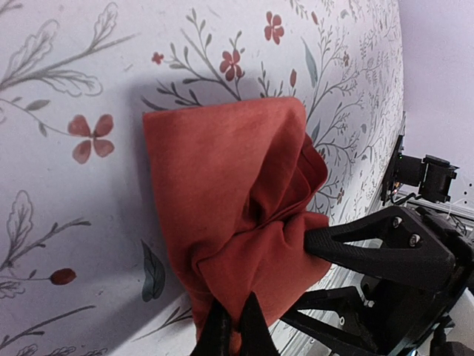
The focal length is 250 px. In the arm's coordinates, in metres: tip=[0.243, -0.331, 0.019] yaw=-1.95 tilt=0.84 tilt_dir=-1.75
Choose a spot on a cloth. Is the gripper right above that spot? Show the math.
Cloth: at (239, 170)
Where the gripper would land: (204, 282)
Gap right in the picture ≈ 0.007 m
Gap up in the picture ≈ 0.053 m
Picture right, in the arm's axes = (cos(yaw), sin(yaw)) = (cos(-1.95), sin(-1.95)) = (-0.370, -0.929)
Picture up, in the arm's axes = (-sin(yaw), cos(yaw)) = (0.929, -0.370)
Move = gap right * picture right + gap up * picture up = 0.007 * (-0.370, -0.929) + 0.053 * (0.929, -0.370) = (0.047, -0.026) m
New position = tip + move = (0.243, -0.331) + (0.047, -0.026) = (0.290, -0.357) m
Distance to move = sqrt(0.047^2 + (-0.026)^2) = 0.054 m
Lined up (within 0.02 m)? 0.054 >= 0.02, so no
